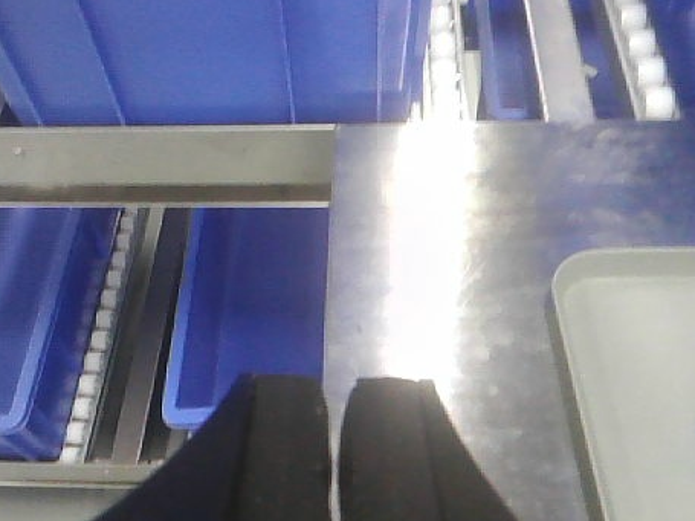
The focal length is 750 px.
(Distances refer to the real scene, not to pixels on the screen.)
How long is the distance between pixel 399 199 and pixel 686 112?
25.9cm

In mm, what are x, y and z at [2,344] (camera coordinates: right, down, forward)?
(-514, 125, 1110)

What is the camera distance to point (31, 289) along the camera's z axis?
118.0 centimetres

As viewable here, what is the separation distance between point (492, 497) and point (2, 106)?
624mm

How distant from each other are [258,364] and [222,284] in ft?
0.472

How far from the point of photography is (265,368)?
1.052 m

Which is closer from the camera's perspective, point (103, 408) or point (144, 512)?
point (144, 512)

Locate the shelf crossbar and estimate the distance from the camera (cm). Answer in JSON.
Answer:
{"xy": [86, 168], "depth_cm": 64.0}

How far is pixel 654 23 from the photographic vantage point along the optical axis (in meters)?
0.696

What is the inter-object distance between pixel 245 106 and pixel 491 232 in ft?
0.718

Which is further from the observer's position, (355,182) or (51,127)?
(51,127)

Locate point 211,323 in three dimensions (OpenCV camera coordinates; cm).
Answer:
(-19.1, 8.8, 105.5)

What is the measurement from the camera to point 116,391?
3.667ft

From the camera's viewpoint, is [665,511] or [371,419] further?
[665,511]

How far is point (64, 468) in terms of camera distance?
3.419 feet

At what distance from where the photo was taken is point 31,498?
110.8 cm

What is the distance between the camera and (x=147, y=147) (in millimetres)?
614

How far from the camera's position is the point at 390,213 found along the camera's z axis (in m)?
0.511
